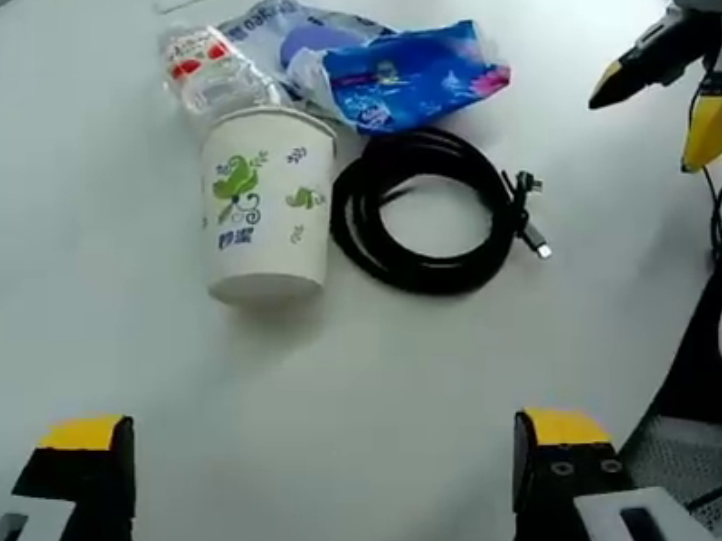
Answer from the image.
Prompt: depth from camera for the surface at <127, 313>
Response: It's 7.2 in away.

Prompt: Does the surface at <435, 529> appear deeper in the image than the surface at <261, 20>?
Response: no

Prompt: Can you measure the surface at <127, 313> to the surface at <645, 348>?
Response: I get 12.7 in.

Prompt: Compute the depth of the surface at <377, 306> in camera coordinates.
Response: The camera is 7.9 in from the surface at <377, 306>.

